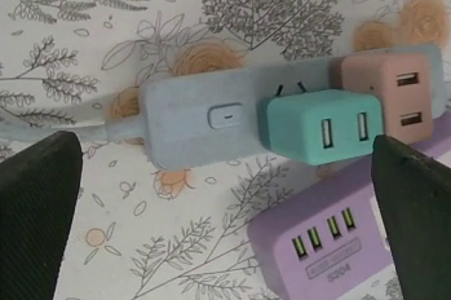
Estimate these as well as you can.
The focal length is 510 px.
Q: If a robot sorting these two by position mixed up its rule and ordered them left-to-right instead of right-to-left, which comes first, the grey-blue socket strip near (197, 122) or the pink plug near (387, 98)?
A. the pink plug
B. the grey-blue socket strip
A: B
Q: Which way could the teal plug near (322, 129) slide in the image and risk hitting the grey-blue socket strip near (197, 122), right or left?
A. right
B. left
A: B
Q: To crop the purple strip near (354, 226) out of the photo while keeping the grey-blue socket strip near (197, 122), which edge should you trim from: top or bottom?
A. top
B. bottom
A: B
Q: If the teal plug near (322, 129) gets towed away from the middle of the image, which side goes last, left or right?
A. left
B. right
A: A
